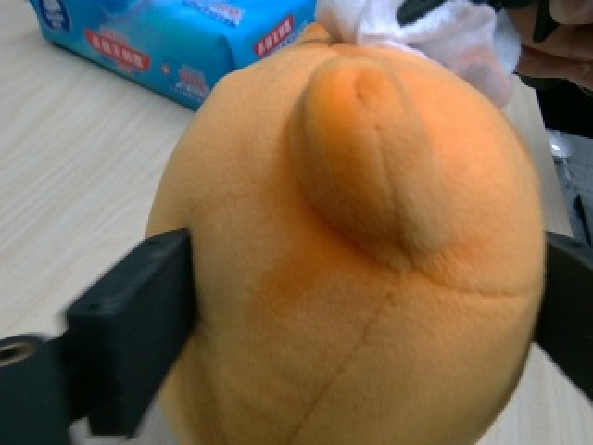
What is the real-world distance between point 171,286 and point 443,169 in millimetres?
52

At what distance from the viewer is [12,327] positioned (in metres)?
0.172

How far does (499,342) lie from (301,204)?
42mm

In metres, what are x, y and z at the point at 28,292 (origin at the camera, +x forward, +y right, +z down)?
(0.184, -0.118, 0.031)

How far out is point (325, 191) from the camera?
0.214 feet

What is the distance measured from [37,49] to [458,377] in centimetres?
38.6

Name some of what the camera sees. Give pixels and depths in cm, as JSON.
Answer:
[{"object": "plush toy", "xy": [354, 230], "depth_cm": 6.5}]

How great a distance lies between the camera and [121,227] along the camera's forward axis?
0.213 m

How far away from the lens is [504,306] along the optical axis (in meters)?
0.068

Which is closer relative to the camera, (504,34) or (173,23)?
(504,34)

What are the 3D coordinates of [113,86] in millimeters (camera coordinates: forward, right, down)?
(302, -133, -100)

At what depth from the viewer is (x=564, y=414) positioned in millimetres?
163

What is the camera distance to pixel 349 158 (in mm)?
61

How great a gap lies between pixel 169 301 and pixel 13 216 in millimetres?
183

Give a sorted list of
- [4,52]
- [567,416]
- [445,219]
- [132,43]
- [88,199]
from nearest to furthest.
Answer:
[445,219] → [567,416] → [88,199] → [132,43] → [4,52]

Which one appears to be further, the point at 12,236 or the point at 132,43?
the point at 132,43

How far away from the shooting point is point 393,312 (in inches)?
2.51

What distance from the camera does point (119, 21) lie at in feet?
0.896
